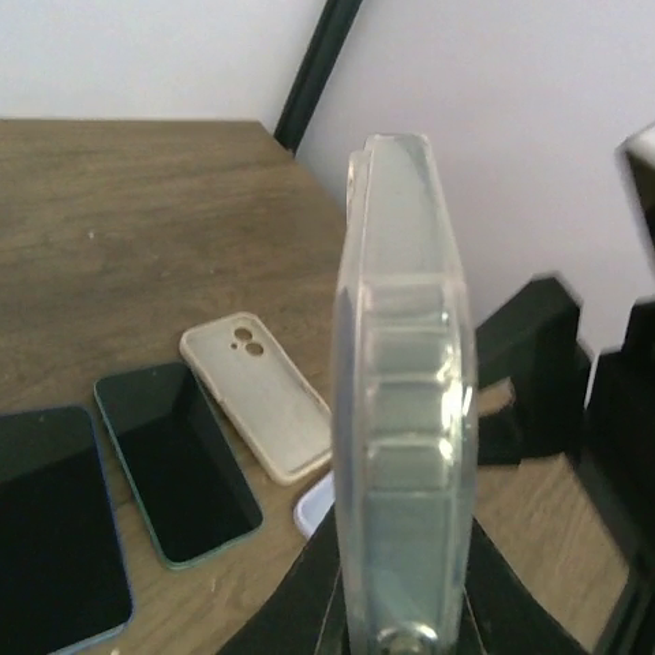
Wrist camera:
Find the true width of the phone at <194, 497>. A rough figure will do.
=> 7 cm
